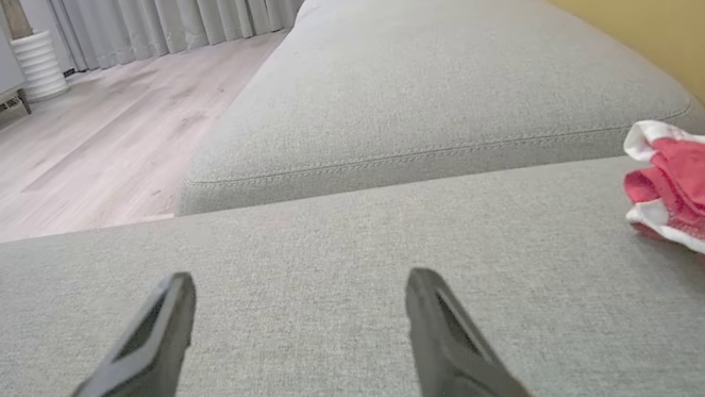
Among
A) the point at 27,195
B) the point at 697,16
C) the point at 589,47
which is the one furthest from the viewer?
the point at 27,195

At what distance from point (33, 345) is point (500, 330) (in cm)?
22.8

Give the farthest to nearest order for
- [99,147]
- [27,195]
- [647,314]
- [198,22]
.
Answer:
[198,22]
[99,147]
[27,195]
[647,314]

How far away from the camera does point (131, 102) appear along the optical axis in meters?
2.468

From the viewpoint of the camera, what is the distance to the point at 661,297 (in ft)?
0.733

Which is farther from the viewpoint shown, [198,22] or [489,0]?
[198,22]

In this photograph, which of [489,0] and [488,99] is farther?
[489,0]

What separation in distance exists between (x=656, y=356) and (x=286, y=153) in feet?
1.370

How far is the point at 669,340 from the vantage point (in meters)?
0.201

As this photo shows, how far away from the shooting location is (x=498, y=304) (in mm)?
230

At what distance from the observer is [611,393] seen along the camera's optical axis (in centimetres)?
18.2

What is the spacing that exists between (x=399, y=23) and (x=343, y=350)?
0.793 metres

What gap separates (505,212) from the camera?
310 mm

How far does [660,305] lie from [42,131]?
8.714 ft

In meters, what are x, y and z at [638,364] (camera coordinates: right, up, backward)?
(0.101, -0.059, -0.192)

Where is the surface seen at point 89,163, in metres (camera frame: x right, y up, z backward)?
(-0.920, 0.125, -1.765)

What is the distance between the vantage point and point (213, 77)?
263.3 centimetres

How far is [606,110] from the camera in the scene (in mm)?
532

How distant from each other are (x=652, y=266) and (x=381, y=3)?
1.029 meters

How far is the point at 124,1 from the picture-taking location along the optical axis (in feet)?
11.368

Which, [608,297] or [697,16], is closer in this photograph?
[608,297]

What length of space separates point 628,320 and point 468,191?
0.508 feet

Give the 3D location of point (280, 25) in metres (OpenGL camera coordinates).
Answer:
(-0.482, 1.127, -3.510)
